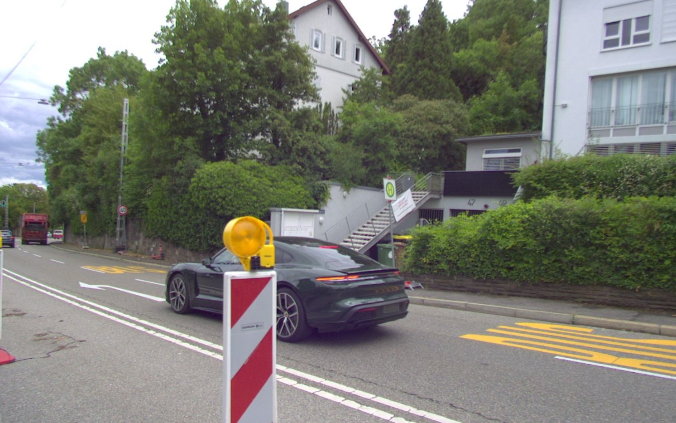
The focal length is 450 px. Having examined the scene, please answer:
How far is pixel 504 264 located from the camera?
35.3 ft

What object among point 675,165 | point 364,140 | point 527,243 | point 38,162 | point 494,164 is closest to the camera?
point 527,243

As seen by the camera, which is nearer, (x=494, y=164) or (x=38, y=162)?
(x=494, y=164)

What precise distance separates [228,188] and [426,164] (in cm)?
1294

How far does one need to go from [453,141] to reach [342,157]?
922cm

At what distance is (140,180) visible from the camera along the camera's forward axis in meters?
24.7

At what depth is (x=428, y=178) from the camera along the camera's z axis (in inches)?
981

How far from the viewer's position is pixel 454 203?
21902 mm

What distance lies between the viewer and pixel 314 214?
18.7 metres

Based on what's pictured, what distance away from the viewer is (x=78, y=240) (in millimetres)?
39995

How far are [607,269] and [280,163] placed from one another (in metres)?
13.5

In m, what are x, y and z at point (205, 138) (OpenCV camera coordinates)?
(-6.41, -3.40, 21.45)

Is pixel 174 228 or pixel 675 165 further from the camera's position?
pixel 174 228

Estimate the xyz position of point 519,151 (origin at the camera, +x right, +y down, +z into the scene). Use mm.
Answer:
(9319, -2998, 24135)

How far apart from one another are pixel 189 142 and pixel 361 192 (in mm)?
8290

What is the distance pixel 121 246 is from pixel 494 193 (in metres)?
22.1

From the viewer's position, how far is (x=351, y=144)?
68.1 ft

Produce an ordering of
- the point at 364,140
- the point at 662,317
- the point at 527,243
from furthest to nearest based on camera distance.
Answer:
the point at 364,140
the point at 527,243
the point at 662,317

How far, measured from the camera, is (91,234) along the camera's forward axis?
34.1 meters

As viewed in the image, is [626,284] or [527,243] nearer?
[626,284]

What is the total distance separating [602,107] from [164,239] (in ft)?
69.4

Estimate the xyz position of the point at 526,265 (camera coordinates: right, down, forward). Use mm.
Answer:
(4198, 1173, 10390)

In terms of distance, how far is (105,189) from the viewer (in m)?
29.7
